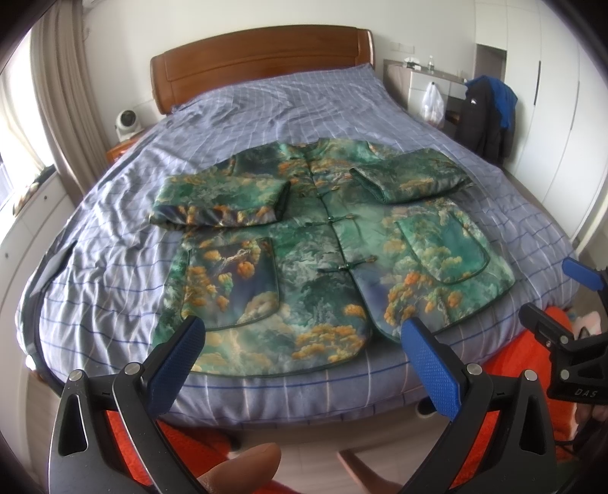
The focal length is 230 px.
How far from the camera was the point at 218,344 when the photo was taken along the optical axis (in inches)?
9.27

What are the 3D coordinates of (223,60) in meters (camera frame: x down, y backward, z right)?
(-1.431, -1.252, -0.626)

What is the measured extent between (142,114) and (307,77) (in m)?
1.56

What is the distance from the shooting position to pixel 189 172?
0.58 meters

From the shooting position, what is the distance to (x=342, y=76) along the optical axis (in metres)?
1.44

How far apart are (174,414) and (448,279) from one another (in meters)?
0.41

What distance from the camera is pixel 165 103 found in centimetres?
132.2

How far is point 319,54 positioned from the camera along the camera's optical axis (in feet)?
4.52

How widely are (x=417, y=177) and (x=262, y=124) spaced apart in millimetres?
731

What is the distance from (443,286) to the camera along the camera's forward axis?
26.4 centimetres

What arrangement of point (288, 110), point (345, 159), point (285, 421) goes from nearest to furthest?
point (285, 421), point (345, 159), point (288, 110)

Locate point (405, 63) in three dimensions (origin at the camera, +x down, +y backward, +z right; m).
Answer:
(-1.779, -1.536, 0.952)

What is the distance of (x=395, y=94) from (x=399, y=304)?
6.928 feet

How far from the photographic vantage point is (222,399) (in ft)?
0.72

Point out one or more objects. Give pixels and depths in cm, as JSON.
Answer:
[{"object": "headboard", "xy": [262, 61], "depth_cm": 133.4}]

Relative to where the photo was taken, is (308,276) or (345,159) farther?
(345,159)

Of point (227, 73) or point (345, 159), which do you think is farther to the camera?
point (227, 73)

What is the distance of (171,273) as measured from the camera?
0.31 metres
